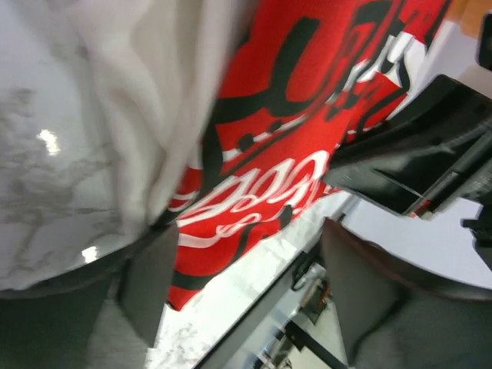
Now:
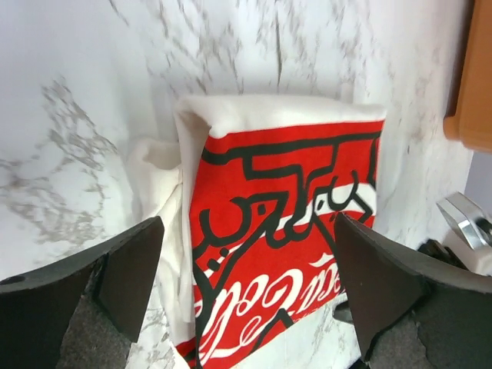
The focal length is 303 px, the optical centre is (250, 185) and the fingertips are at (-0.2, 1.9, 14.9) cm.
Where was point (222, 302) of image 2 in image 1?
[219, 192]
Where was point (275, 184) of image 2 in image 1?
out of view
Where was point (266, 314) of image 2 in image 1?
[267, 211]
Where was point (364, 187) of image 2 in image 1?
[418, 47]
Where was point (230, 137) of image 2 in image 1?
out of view
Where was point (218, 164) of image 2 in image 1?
out of view
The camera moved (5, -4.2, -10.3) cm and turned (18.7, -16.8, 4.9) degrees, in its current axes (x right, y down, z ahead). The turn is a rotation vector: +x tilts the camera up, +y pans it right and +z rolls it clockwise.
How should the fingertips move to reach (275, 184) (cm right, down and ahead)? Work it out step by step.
Match in image 1: out of view, so can't triangulate
Estimated depth ≈ 20.8 cm
Right of the camera = (x − centre x) × depth ÷ focal length = (275 − 250) × 20.8 ÷ 303 = 1.7 cm
Down from the camera = (y − centre y) × depth ÷ focal length = (184 − 185) × 20.8 ÷ 303 = -0.1 cm
From the fingertips = (right, down, depth) − fingertips = (1.7, -0.1, 20.8) − (-0.2, 1.9, 14.9) = (1.9, -2.0, 5.9) cm
Would the fingertips close on that exact spot? no
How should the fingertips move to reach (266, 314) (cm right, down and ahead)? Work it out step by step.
Match in image 1: (267, 211)
Lens distortion: small
Without the rotation = (267, 211) rotated by (-18.7, 16.8, -4.9) degrees = (374, 318)
Shift in x = 374 − 266 = 108 px
Pixels from centre = 374 − 250 = 124 px
Depth = (focal length × move right − pixels from centre × move ahead) ÷ shift = (303 × 5 − 124 × (-10.3)) ÷ 108 = (1515 − (-1277.2)) ÷ 108 = 2792.2 ÷ 108 = 25.9 cm
Right of the camera = (x − centre x) × depth ÷ focal length = (266 − 250) × 25.9 ÷ 303 = 1.4 cm
Down from the camera = (y − centre y) × depth ÷ focal length = (314 − 185) × 25.9 ÷ 303 = 11.0 cm
From the fingertips = (right, down, depth) − fingertips = (1.4, 11.0, 25.9) − (-0.2, 1.9, 14.9) = (1.6, 9.1, 11.0) cm
Would the fingertips close on that exact spot? no
